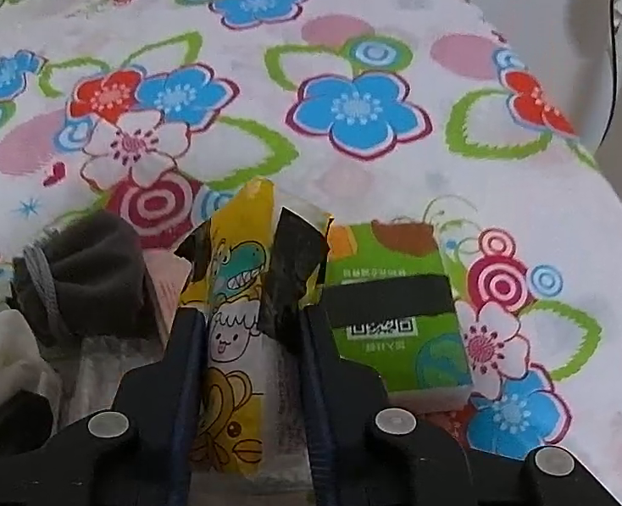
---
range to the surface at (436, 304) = 17.7 cm.
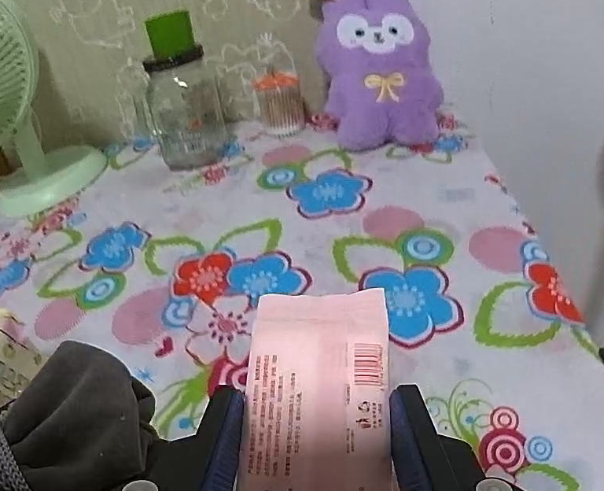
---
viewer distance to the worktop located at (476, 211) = 42.1 cm.
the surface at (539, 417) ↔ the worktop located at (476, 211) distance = 22.0 cm.
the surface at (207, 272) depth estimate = 40.1 cm.
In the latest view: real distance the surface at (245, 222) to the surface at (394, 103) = 21.5 cm.
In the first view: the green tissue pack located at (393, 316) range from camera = 17.3 cm.
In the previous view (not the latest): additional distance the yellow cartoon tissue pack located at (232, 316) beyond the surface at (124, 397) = 2.3 cm.
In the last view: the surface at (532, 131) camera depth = 67.7 cm.
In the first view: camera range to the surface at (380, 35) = 34.6 cm.
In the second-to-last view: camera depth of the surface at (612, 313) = 19.5 cm.
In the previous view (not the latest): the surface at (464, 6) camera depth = 37.6 cm.
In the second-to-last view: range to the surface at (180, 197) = 25.0 cm.
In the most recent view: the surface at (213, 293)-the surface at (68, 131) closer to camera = The surface at (213, 293).
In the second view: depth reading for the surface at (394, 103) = 51.7 cm.
